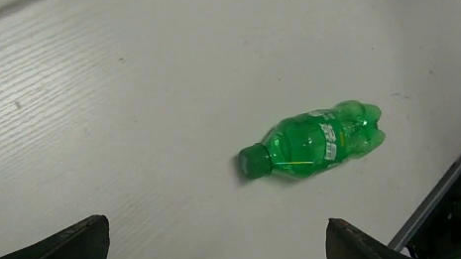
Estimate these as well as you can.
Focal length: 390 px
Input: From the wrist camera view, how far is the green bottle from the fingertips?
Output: approximately 231 millimeters
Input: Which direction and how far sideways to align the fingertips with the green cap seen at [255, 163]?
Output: 27 millimeters right
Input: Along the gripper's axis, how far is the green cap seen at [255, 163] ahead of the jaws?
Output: approximately 152 millimeters
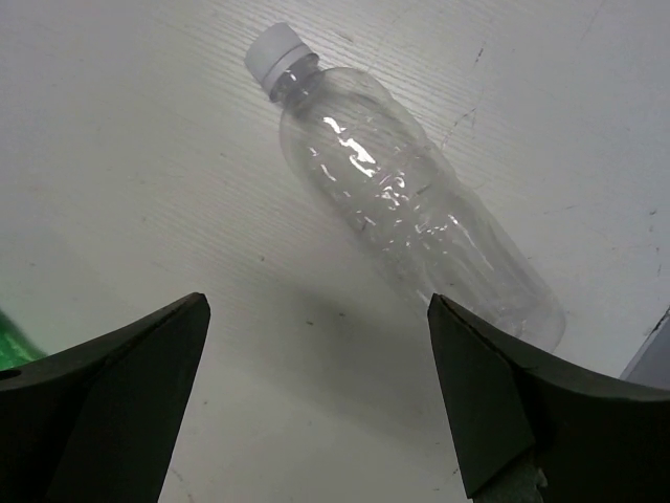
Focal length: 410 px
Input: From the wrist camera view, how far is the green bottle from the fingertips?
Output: approximately 274 millimeters
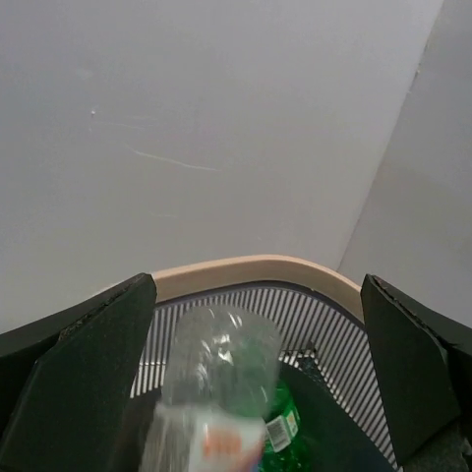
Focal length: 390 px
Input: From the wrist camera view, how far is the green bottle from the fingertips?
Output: approximately 283 millimeters
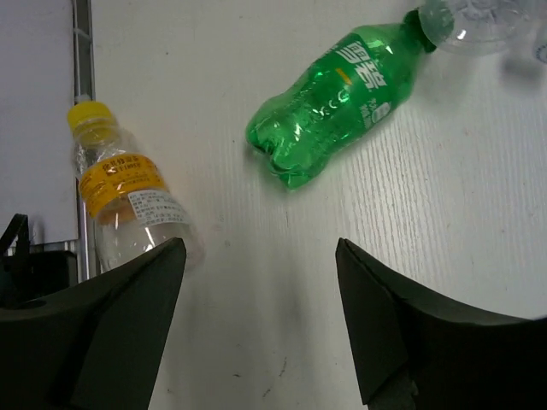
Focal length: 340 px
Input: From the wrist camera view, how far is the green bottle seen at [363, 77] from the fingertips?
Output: approximately 127 millimeters
